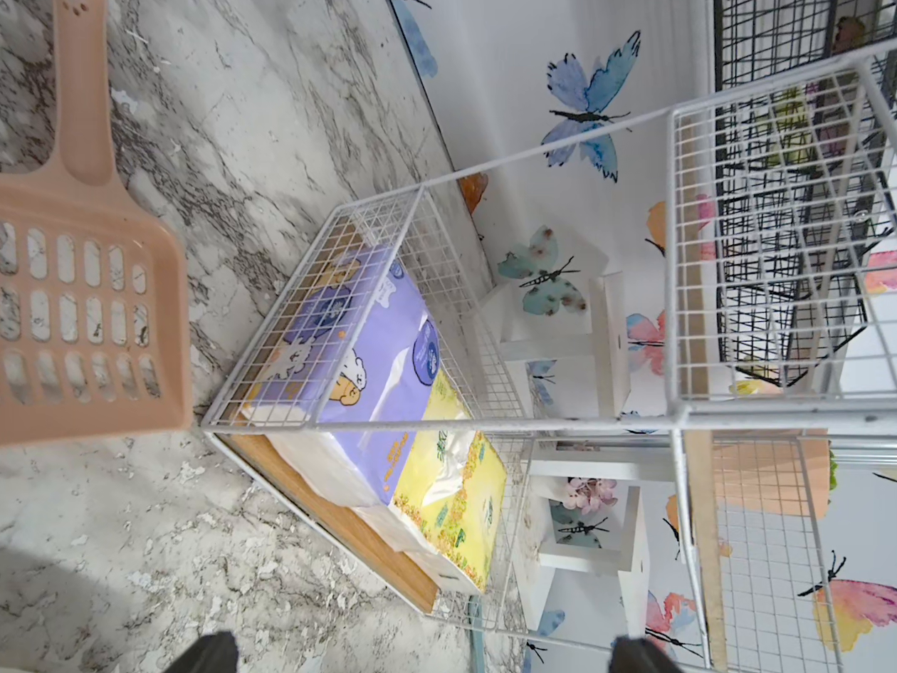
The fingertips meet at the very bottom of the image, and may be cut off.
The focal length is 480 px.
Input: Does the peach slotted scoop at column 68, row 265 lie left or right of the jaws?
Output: left
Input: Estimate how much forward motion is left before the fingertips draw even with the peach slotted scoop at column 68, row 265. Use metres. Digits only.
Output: 0.150
